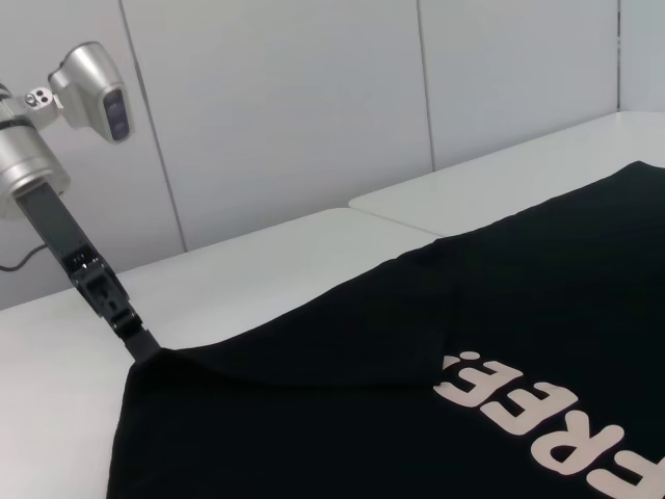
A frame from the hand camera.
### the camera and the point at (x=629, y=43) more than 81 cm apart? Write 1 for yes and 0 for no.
1

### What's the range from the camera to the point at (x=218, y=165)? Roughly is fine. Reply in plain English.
Maybe 82 cm.

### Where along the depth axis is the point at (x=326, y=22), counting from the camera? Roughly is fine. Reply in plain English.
Approximately 84 cm.

